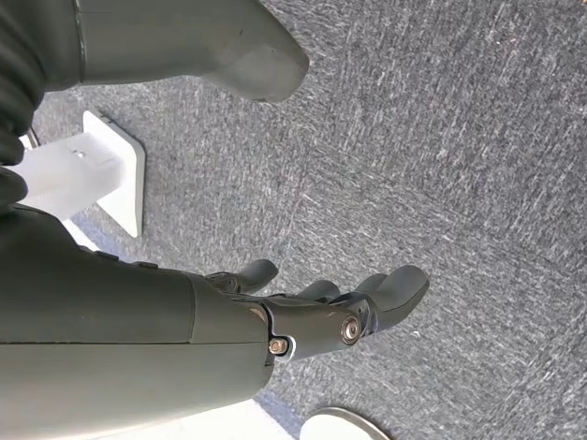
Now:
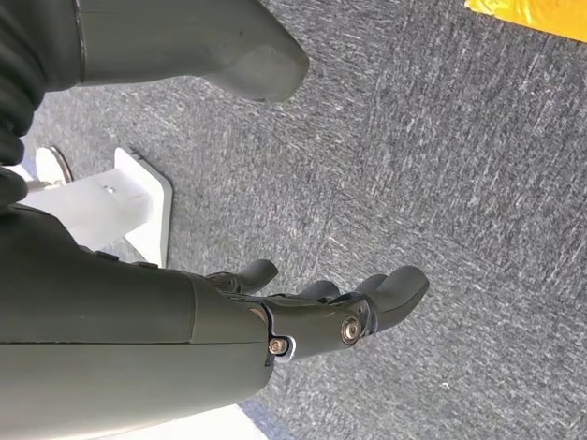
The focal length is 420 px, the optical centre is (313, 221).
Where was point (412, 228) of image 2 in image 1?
[384, 183]
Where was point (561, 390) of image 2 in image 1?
[522, 332]
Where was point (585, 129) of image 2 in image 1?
[547, 78]
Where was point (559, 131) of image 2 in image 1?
[523, 81]
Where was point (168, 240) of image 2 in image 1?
[142, 205]
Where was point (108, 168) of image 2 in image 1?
[76, 132]
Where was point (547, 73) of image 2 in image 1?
[512, 22]
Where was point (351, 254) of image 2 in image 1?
[325, 211]
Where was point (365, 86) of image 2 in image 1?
[336, 39]
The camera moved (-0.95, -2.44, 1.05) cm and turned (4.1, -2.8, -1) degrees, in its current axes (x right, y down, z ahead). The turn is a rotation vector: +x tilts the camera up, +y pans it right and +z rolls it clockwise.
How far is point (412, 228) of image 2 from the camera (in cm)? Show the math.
Same point in image 1: (384, 183)
Lens distortion: small
Without the rotation = (384, 183) rotated by (-4.1, 2.8, 1) degrees = (405, 214)
Parallax in y = 214 - 228 = -14 px
Pixels from centre = 214 - 221 = -7 px
Depth = (focal length × move down - pixels from centre × move ahead) / parallax = (420 × (-2.44) - (-7) × 1.05) / (-14) = (-1024.8 - (-7.35)) / (-14) = -1017.45 / (-14) = 72.7 cm
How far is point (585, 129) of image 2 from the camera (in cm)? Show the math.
Same point in image 1: (547, 78)
Lens distortion: small
Without the rotation = (547, 78) rotated by (-4.1, 2.8, 1) degrees = (572, 111)
Parallax in y = 111 - 129 = -18 px
Pixels from centre = 111 - 221 = -110 px
Depth = (focal length × move down - pixels from centre × move ahead) / parallax = (420 × (-2.44) - (-110) × 1.05) / (-18) = (-1024.8 - (-115.5)) / (-18) = -909.3 / (-18) = 50.5 cm
